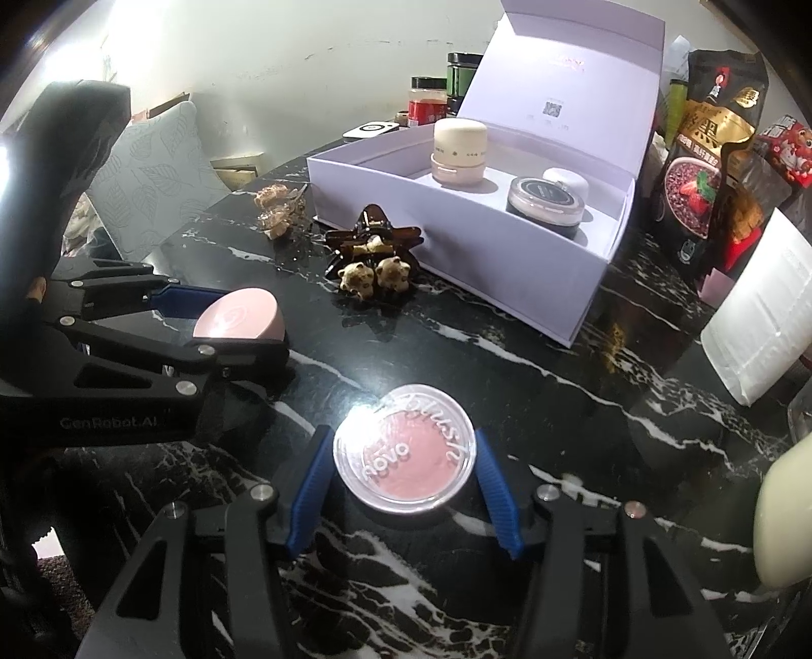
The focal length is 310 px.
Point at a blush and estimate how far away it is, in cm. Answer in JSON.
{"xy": [421, 474], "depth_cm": 11.0}
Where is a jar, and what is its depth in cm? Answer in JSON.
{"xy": [427, 97], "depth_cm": 36.5}
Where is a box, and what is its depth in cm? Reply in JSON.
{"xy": [553, 115], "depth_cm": 24.0}
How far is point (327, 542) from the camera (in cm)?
10.3
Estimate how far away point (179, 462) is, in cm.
12.0
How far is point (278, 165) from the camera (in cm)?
75.4
